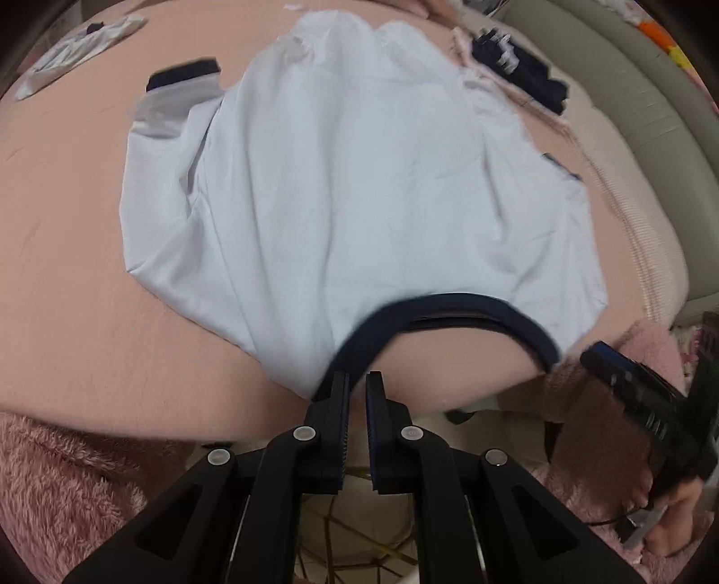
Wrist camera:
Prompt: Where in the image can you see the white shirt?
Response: <351, 189>

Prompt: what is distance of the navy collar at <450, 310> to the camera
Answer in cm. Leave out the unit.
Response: 13.6

